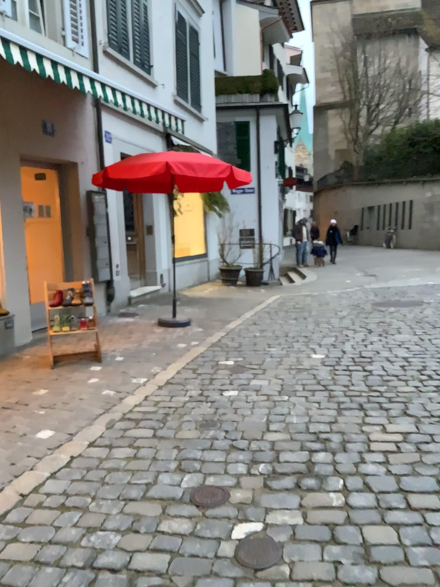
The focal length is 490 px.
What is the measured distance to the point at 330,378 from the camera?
4008 mm

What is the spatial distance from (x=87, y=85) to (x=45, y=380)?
2.56 m

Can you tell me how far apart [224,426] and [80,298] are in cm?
229

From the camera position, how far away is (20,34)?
3.40 metres

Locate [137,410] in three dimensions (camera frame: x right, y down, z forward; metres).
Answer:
(-0.58, 0.88, 3.52)

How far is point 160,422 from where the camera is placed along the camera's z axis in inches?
130

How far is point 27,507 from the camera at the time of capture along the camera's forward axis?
7.82 feet

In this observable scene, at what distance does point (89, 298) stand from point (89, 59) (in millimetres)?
2220

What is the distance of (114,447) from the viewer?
297 centimetres

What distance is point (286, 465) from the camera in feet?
8.66

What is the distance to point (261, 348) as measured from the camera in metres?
4.94

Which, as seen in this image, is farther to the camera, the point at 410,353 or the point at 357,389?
the point at 410,353

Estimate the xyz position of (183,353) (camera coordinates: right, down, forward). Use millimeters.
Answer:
(-351, 650, 4832)

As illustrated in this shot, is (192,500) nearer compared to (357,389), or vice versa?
(192,500)

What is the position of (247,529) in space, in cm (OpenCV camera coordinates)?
(12, 104, 212)

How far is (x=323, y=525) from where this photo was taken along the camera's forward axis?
6.90 ft

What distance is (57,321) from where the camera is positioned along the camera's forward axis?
4.63 m

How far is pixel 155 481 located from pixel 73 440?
2.52 ft

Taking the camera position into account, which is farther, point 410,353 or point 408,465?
point 410,353

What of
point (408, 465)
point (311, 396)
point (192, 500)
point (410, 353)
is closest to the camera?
point (192, 500)

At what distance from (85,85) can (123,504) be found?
11.2 ft

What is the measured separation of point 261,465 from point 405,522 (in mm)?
812

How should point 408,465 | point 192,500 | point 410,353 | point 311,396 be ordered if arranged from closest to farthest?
point 192,500
point 408,465
point 311,396
point 410,353
